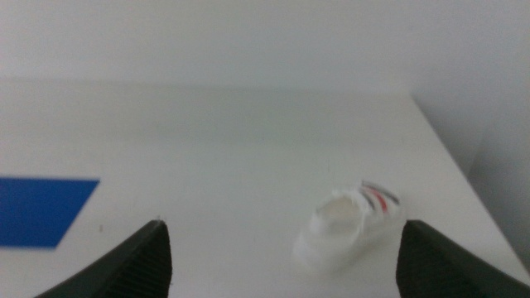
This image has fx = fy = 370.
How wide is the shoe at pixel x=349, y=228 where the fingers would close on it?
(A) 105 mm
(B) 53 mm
(B)
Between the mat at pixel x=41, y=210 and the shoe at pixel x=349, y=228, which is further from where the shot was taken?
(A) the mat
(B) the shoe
(A)
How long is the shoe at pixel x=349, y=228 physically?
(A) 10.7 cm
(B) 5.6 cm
(A)
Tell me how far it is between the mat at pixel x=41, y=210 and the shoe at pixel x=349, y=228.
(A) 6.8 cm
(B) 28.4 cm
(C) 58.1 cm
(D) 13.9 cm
(B)
